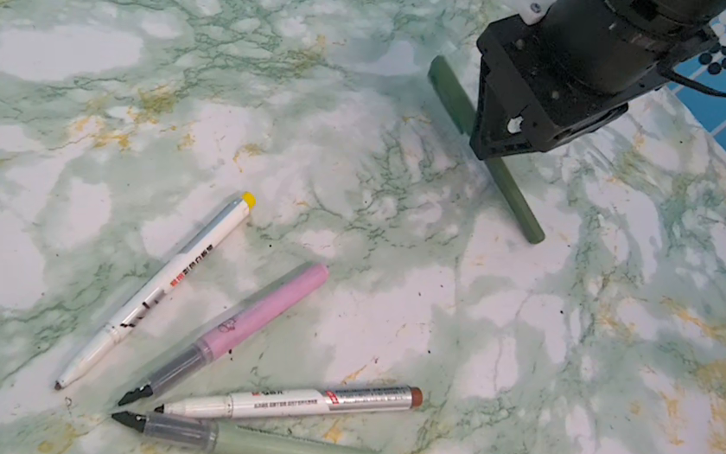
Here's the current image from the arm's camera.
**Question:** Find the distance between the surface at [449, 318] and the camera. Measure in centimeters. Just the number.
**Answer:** 34.5

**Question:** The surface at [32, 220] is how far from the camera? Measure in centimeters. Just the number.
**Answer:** 24.6

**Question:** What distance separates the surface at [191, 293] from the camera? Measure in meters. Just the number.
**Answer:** 0.271

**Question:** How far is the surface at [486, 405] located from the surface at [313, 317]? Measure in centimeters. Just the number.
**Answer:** 10.4

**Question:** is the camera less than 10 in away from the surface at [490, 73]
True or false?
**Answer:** false

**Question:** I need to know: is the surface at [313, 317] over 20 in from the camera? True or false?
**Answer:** false

